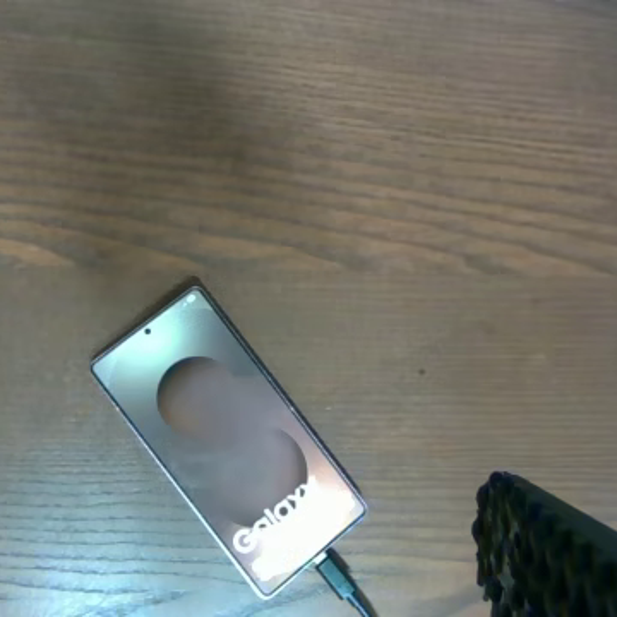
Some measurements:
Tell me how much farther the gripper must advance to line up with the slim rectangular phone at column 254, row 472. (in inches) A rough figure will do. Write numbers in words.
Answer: seven inches
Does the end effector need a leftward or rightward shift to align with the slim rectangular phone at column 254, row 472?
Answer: right
